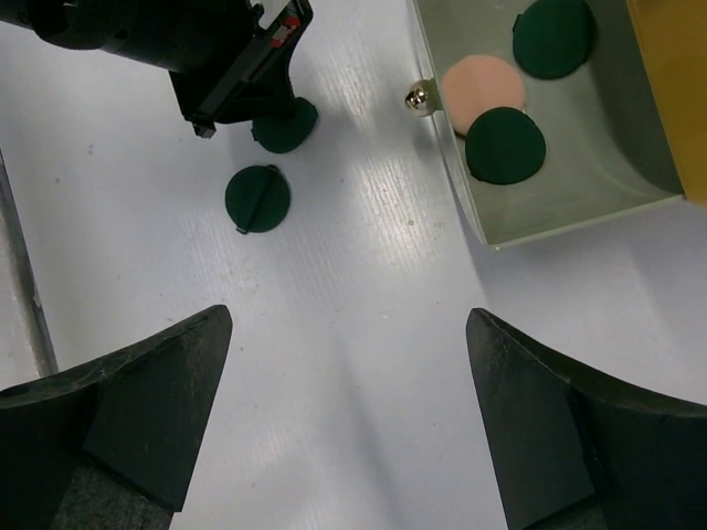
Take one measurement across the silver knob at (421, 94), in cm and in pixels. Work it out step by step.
Actual span ~ 2.2 cm
Edge pixels: (421, 80), (421, 116)
Apparent span = 116 - 80 = 36 px
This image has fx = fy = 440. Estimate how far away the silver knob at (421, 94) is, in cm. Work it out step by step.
Distance from the camera = focal length * actual span / apparent span = 440 * 2.2 / 36 = 26.9 cm
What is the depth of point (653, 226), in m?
0.30
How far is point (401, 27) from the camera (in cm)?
33.8
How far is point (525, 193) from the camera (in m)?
0.28
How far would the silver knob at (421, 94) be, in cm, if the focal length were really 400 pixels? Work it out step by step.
Distance from the camera = focal length * actual span / apparent span = 400 * 2.2 / 36 = 24.4 cm
